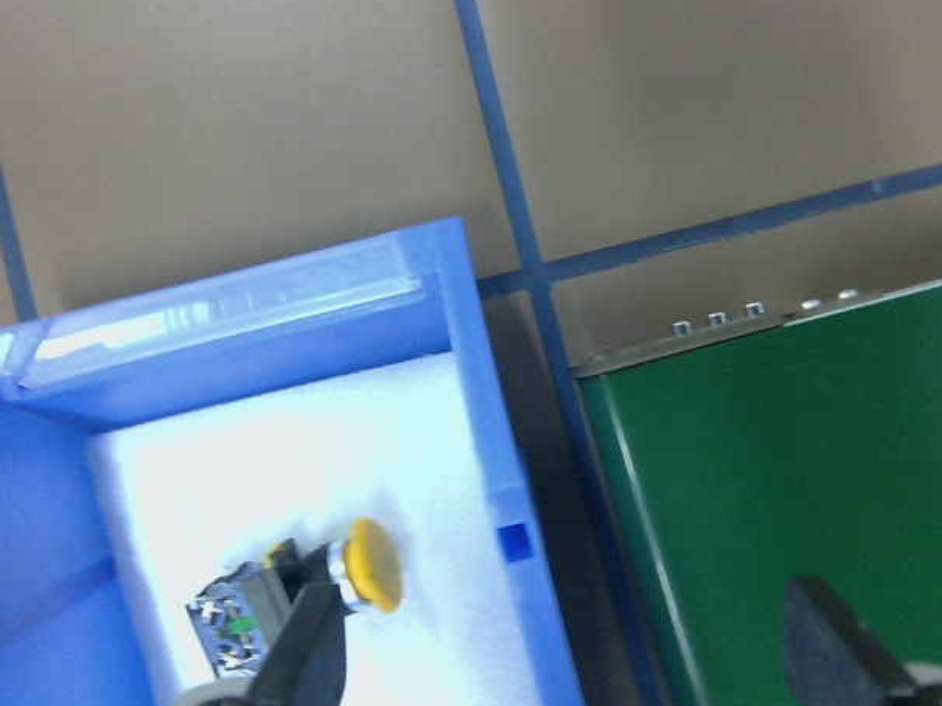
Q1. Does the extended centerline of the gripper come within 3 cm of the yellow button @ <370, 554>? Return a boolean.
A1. false

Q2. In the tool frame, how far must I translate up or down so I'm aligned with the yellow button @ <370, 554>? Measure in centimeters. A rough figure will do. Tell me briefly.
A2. It's 4 cm down.

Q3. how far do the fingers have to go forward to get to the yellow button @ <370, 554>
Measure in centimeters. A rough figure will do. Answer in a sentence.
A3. Counting only the direction the gripper points, the yellow button @ <370, 554> is ahead of the jaw tips by 12 cm.

